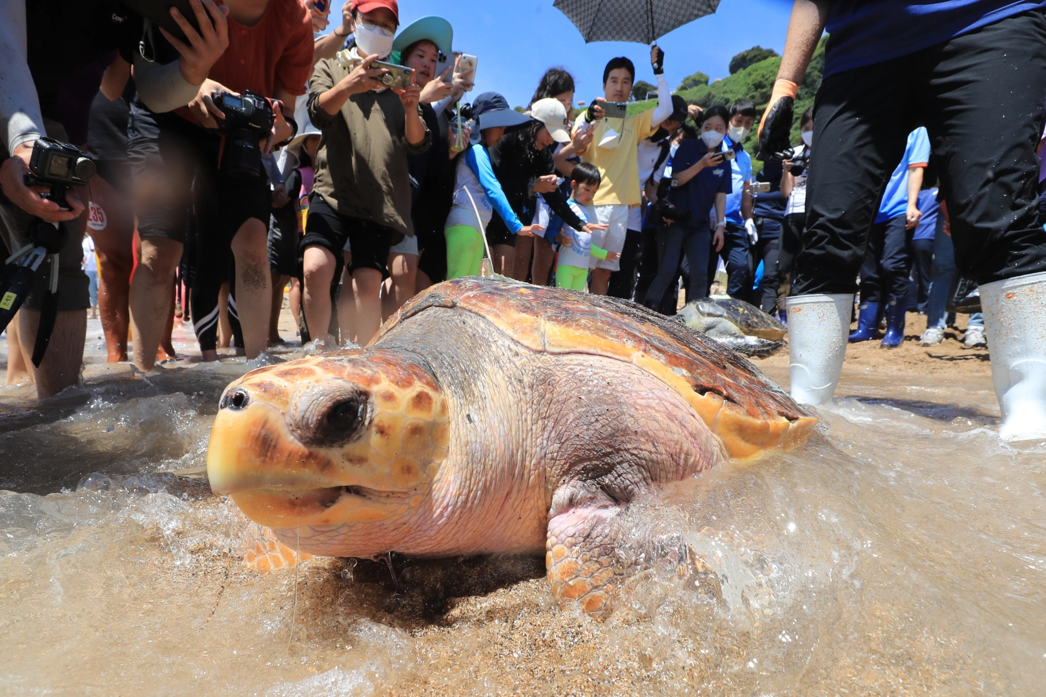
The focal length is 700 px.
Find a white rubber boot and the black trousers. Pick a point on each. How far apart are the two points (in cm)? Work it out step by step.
White rubber boot: pixel (817, 344), depth ≈ 211.9 cm
Black trousers: pixel (886, 262), depth ≈ 441.9 cm
Gap across the image ≈ 149.3 cm
Depth gap = 441.9 - 211.9 = 230.0 cm
Distance = sqrt(gap across the image^2 + depth gap^2) = sqrt(149.3^2 + 230.0^2) = 274.2 cm
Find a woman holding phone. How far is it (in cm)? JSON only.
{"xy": [695, 207], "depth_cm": 471.1}
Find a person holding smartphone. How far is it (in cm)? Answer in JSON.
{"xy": [617, 155], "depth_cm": 431.9}
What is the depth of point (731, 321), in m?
4.727
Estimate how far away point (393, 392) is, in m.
1.323
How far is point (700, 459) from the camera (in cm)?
153.8
